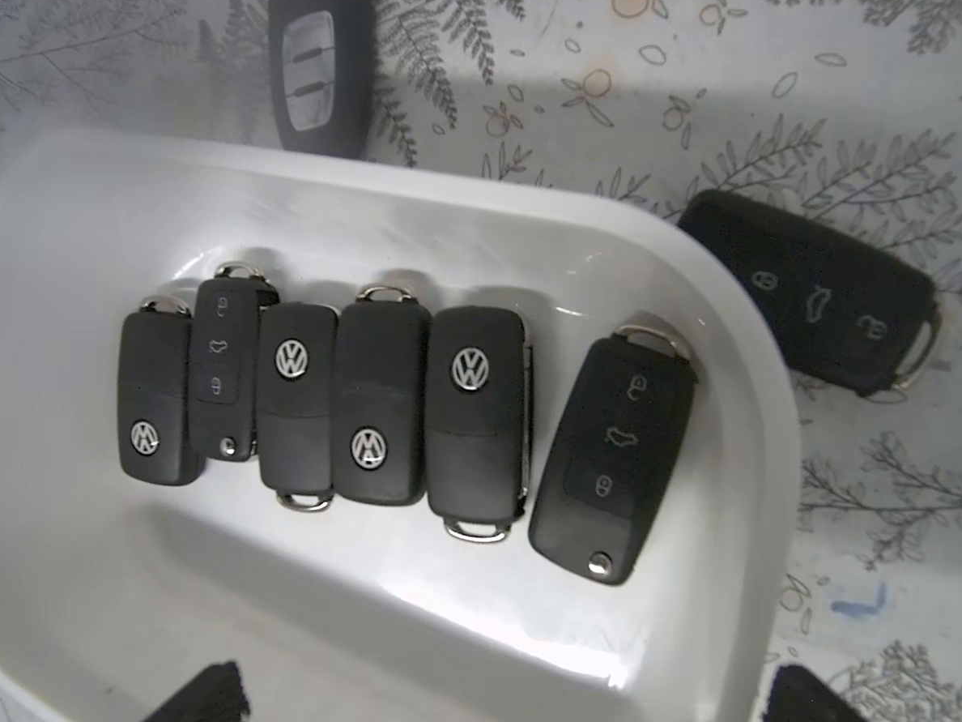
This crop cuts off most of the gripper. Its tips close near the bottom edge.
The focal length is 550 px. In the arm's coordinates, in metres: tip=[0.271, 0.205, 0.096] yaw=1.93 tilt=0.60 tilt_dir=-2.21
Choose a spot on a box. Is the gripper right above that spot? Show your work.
Box: pixel (10, 253)
Where the gripper would land: (584, 581)
Offset right in the picture ≈ -0.180 m
Offset up in the picture ≈ 0.091 m
Picture right, in the arm's axes = (cos(yaw), sin(yaw)) = (cos(1.93), sin(1.93)) = (-0.352, 0.936)
Picture up, in the arm's axes = (-sin(yaw), cos(yaw)) = (-0.936, -0.352)
Move = offset right × picture right + offset up × picture up = -0.180 × (-0.352, 0.936) + 0.091 × (-0.936, -0.352) = (-0.022, -0.201) m
Target = tip + move = (0.271, 0.205) + (-0.022, -0.201) = (0.249, 0.004) m
Distance to move = √((-0.022)² + (-0.201)²) = 0.202 m
Lined up (within 0.02 m)? 0.202 ≥ 0.02, so no
